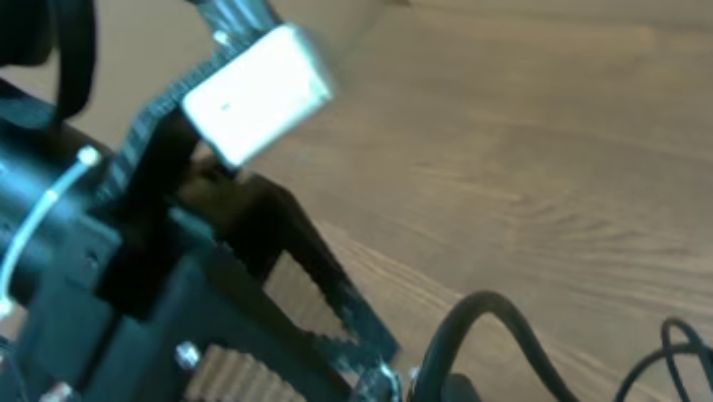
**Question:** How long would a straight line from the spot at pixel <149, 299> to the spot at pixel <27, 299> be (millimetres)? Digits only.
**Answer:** 45

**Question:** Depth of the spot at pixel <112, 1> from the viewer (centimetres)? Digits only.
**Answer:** 83

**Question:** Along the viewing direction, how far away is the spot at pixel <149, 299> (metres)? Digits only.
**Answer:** 0.19

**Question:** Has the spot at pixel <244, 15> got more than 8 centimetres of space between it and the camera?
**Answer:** yes

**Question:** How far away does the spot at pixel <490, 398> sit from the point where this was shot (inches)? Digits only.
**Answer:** 22

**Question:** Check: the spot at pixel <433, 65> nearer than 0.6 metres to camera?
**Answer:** no

